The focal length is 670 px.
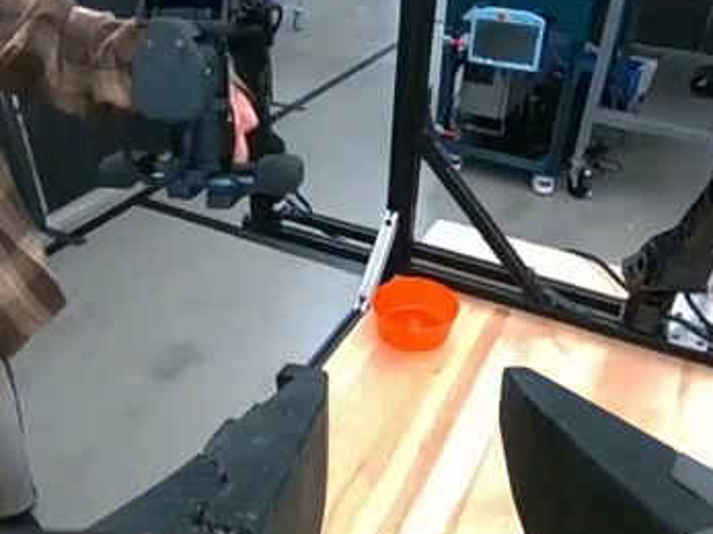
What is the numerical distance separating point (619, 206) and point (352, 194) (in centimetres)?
113.9

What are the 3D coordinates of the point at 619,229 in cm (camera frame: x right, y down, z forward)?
(105.7, -15.2, 267.8)

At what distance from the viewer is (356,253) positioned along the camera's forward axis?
3.416 ft

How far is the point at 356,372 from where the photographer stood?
2.718ft

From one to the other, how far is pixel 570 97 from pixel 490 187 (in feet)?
1.62

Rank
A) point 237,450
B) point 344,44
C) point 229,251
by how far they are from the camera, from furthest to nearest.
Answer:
point 344,44, point 229,251, point 237,450

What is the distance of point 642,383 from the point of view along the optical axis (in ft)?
2.72

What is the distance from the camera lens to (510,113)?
2.99 m

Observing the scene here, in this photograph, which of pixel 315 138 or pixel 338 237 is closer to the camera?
pixel 338 237

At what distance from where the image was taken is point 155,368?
196.8cm

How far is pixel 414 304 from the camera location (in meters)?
0.91

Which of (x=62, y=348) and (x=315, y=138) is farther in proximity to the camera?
(x=315, y=138)

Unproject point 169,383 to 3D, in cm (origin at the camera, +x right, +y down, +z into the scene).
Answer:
(-54.8, 34.0, 192.2)

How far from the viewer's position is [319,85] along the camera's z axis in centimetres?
386.6

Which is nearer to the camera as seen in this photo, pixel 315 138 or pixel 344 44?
pixel 315 138

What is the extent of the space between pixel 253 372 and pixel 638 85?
2.03 metres

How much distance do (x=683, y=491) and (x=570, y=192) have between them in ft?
9.87

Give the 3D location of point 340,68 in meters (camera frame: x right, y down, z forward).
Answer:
(-0.104, -1.220, 4.106)

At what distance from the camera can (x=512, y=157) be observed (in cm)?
297.3

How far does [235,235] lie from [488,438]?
195.6cm

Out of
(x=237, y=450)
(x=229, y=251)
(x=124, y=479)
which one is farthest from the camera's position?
(x=229, y=251)

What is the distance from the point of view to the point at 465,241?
1.07 metres

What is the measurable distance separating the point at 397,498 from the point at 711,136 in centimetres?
252.0
